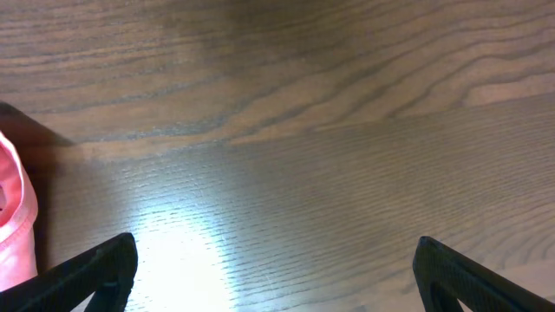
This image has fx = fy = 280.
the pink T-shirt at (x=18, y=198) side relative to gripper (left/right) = Left
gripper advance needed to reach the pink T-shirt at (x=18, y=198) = 99 mm
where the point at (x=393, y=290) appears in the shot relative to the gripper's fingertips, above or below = Below
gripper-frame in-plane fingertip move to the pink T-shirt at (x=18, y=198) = 188 mm left, then 42 mm down
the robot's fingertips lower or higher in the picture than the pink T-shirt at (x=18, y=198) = Lower
